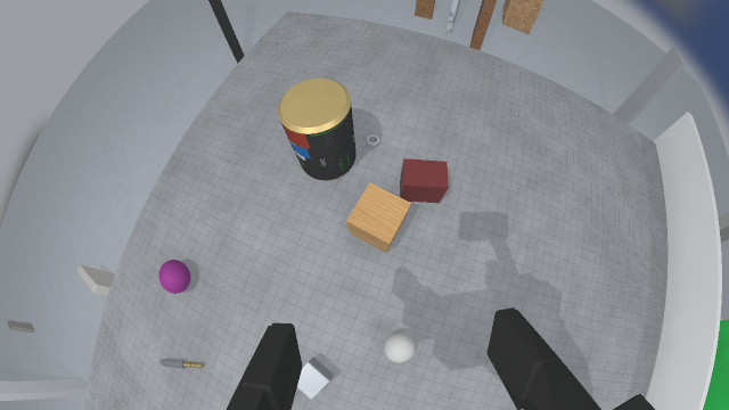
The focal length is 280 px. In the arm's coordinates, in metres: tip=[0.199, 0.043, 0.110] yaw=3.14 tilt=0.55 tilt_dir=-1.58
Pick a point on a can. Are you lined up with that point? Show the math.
Can: at (320, 126)
Spot straight below the gripper: (381, 320)
Offset right in the picture ≈ -0.049 m
Offset up in the picture ≈ 0.174 m
Picture right, in the arm's axes = (cos(yaw), sin(yaw)) = (cos(3.14), sin(3.14)) = (-1.000, 0.002)
Picture up, in the arm's axes = (-sin(yaw), cos(yaw)) = (-0.002, -1.000)
Move = offset right × picture right + offset up × picture up = -0.049 × (-1.000, 0.002) + 0.174 × (-0.002, -1.000) = (0.049, -0.174) m
Goal = tip + move = (0.199, 0.043) + (0.049, -0.174) = (0.248, -0.131) m
Length of the move = √(0.049² + (-0.174)²) = 0.181 m
Lined up (within 0.02 m)? 0.181 ≥ 0.02, so no
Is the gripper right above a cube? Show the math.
Cube: at (378, 216)
Spot straight below the gripper: (381, 320)
Offset right in the picture ≈ 0.001 m
Offset up in the picture ≈ 0.105 m
Picture right, in the arm's axes = (cos(yaw), sin(yaw)) = (cos(3.14), sin(3.14)) = (-1.000, 0.002)
Picture up, in the arm's axes = (-sin(yaw), cos(yaw)) = (-0.002, -1.000)
Move = offset right × picture right + offset up × picture up = 0.001 × (-1.000, 0.002) + 0.105 × (-0.002, -1.000) = (-0.001, -0.105) m
Goal = tip + move = (0.199, 0.043) + (-0.001, -0.105) = (0.198, -0.062) m
Length of the move = √((-0.001)² + (-0.105)²) = 0.105 m
Lined up (within 0.02 m)? 0.105 ≥ 0.02, so no
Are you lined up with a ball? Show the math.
Ball: at (399, 347)
Spot straight below the gripper: (381, 320)
Offset right in the picture ≈ 0.015 m
Offset up in the picture ≈ -0.027 m
Picture right, in the arm's axes = (cos(yaw), sin(yaw)) = (cos(3.14), sin(3.14)) = (-1.000, 0.002)
Picture up, in the arm's axes = (-sin(yaw), cos(yaw)) = (-0.002, -1.000)
Move = offset right × picture right + offset up × picture up = 0.015 × (-1.000, 0.002) + (-0.027) × (-0.002, -1.000) = (-0.015, 0.027) m
Goal = tip + move = (0.199, 0.043) + (-0.015, 0.027) = (0.184, 0.070) m
Length of the move = √((-0.015)² + 0.027²) = 0.031 m
Lined up (within 0.02 m)? 0.031 ≥ 0.02, so no
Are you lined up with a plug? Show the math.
Plug: at (179, 363)
Spot straight below the gripper: (381, 320)
Offset right in the picture ≈ -0.253 m
Offset up in the picture ≈ -0.067 m
Picture right, in the arm's axes = (cos(yaw), sin(yaw)) = (cos(3.14), sin(3.14)) = (-1.000, 0.002)
Picture up, in the arm's axes = (-sin(yaw), cos(yaw)) = (-0.002, -1.000)
Move = offset right × picture right + offset up × picture up = -0.253 × (-1.000, 0.002) + (-0.067) × (-0.002, -1.000) = (0.253, 0.066) m
Goal = tip + move = (0.199, 0.043) + (0.253, 0.066) = (0.452, 0.109) m
Length of the move = √(0.253² + 0.066²) = 0.261 m
Lined up (within 0.02 m)? 0.261 ≥ 0.02, so no
